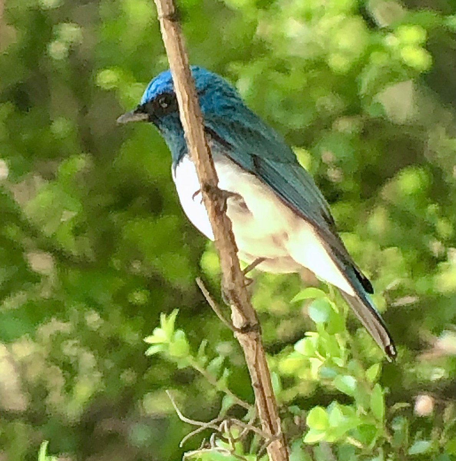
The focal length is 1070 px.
Q1. Pick the farther one: the bird at column 257, row 190 or the surface at column 18, row 9. Use a full sentence.
A1. Between the bird at column 257, row 190 and the surface at column 18, row 9, the one lying at greater depth is the surface at column 18, row 9.

Q2. What is the depth value of the surface at column 356, row 108? Use a full sentence.
A2. Relative to the camera, the surface at column 356, row 108 sits at a depth of 53.7 cm.

Q3. what is distance of the surface at column 238, row 383 to the camera
Use a full sentence.
A3. The estimated depth of the surface at column 238, row 383 from the camera is 53.6 cm.

